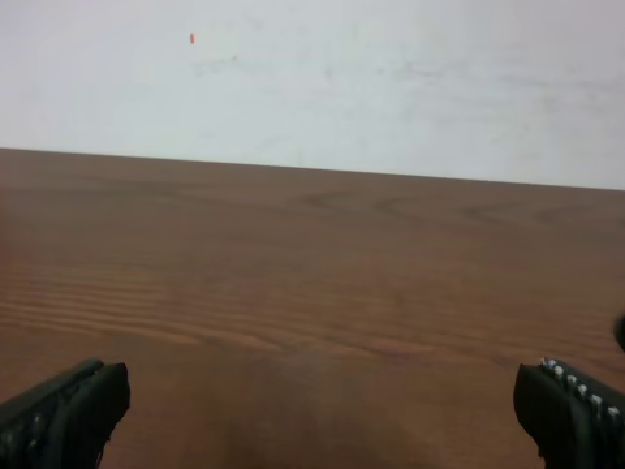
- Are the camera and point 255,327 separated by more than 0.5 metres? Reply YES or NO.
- NO
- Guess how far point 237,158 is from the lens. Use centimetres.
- about 62.2 centimetres
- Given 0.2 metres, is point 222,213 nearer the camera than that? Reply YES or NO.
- NO
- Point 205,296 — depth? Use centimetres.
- about 37.1 centimetres
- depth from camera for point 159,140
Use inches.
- about 24.3 inches
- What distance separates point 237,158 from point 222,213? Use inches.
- about 6.0 inches
